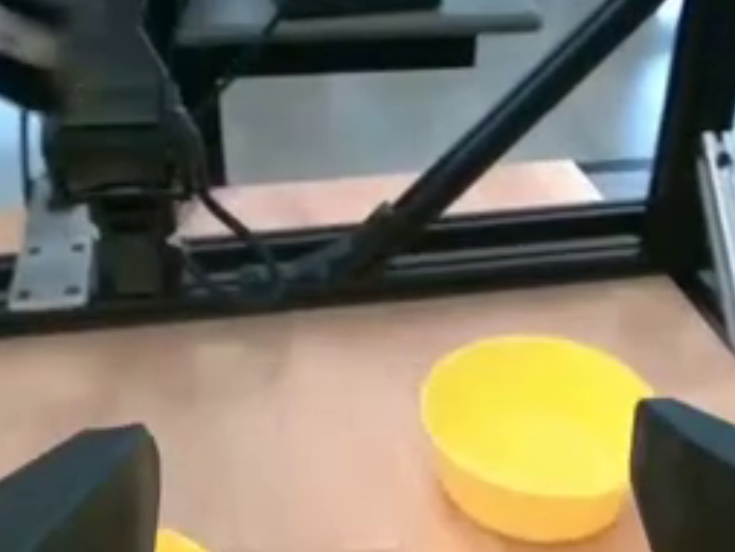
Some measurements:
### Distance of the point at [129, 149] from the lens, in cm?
54.9cm.

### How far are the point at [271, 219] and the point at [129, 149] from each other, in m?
0.181m.

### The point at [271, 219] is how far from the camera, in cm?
71.4cm.

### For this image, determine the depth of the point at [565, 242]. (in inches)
26.4in.

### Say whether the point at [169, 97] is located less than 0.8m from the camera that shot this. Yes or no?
Yes.

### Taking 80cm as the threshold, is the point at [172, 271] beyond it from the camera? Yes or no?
No.

